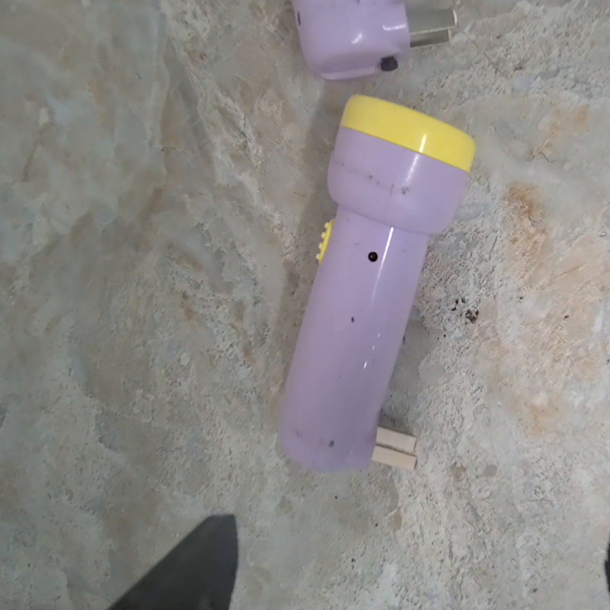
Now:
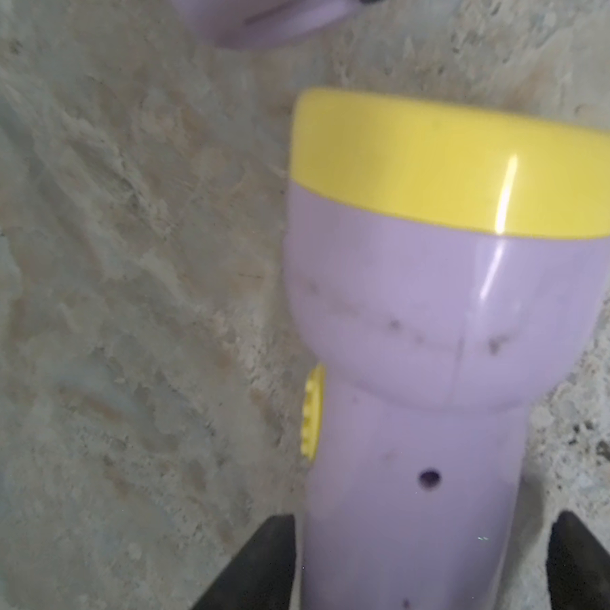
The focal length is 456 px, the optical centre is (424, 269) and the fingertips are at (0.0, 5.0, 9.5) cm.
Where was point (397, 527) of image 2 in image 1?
[354, 277]
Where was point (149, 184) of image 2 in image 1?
[256, 136]
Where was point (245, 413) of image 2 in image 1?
[278, 273]
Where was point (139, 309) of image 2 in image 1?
[231, 203]
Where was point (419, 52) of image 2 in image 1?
[405, 97]
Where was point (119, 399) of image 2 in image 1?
[204, 256]
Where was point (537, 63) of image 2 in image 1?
[458, 112]
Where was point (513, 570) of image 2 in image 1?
[413, 387]
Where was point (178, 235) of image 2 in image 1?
[264, 166]
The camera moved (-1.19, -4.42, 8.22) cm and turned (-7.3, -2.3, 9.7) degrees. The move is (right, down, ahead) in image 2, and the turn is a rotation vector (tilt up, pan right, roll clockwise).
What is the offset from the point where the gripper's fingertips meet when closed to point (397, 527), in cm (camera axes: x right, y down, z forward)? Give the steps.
In image 1: (354, 277)
Lens distortion: small
Corrected for the turn = (354, 277) rotated by (7.3, 2.3, -9.7) degrees = (370, 229)
Parallax in y = 229 - 527 = -298 px
Pixels from centre = 229 - 269 = -40 px
Depth = (focal length * move down - pixels from centre * move ahead) / parallax = (456 * (-4.42) - (-40) * 8.22) / (-298) = (-2015.52 - (-328.8)) / (-298) = -1686.72 / (-298) = 5.7 cm
Right of the camera ~ -0.3 cm
Down from the camera ~ 3.0 cm
From the fingertips = (right, down, depth) - fingertips = (-0.3, 3.0, 5.7) - (0.0, 5.0, 9.5) = (-0.3, -2.0, -3.8) cm
Between the fingers? no
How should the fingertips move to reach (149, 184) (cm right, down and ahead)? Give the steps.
In image 1: (256, 136)
Lens distortion: small
Corrected for the turn = (256, 136) rotated by (7.3, 2.3, -9.7) degrees = (244, 103)
Parallax in x = 244 - 149 = 95 px
Pixels from centre = 244 - 424 = -180 px
Depth = (focal length * move right - pixels from centre * move ahead) / parallax = (456 * (-1.19) - (-180) * 8.22) / 95 = (-542.64 - (-1479.6)) / 95 = 936.96 / 95 = 9.9 cm
Right of the camera = (x - centre x) * depth / focal length = (149 - 424) * 9.9 / 456 = -6.0 cm
Down from the camera = (y - centre y) * depth / focal length = (184 - 269) * 9.9 / 456 = -1.8 cm
From the fingertips = (right, down, depth) - fingertips = (-6.0, -1.8, 9.9) - (0.0, 5.0, 9.5) = (-6.0, -6.8, 0.4) cm
Between the fingers? no
